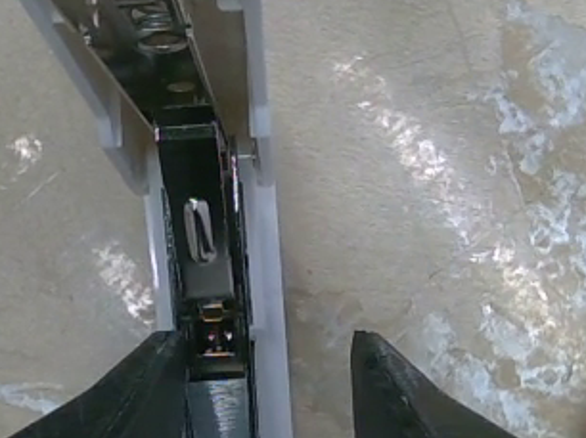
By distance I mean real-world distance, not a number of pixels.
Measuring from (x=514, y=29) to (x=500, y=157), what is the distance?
0.097 feet

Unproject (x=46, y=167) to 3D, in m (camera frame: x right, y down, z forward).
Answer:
(-0.058, -0.012, 0.177)

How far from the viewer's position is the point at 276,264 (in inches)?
6.57

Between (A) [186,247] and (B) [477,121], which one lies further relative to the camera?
(B) [477,121]

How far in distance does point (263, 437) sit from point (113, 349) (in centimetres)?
4.3

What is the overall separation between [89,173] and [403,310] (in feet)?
0.269

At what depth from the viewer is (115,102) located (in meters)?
0.120

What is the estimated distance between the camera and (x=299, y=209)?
0.180 metres

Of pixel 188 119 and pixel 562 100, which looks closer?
pixel 188 119

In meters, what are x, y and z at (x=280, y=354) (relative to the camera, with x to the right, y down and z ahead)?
(-0.003, 0.031, 0.170)

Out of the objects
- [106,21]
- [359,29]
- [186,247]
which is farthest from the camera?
[359,29]

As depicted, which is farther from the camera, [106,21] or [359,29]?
[359,29]

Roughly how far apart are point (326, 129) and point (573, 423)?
0.096m

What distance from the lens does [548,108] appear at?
179 mm

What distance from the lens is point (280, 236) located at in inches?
7.10

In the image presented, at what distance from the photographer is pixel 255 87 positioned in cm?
11.7

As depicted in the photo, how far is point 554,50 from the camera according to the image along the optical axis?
0.583 ft

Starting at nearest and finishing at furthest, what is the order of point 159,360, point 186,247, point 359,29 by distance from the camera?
1. point 159,360
2. point 186,247
3. point 359,29

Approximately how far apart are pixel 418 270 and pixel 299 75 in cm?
5.4

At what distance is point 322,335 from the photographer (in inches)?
7.21

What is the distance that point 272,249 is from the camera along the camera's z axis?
16.6cm

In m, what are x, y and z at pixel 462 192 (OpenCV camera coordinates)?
(0.040, -0.006, 0.181)
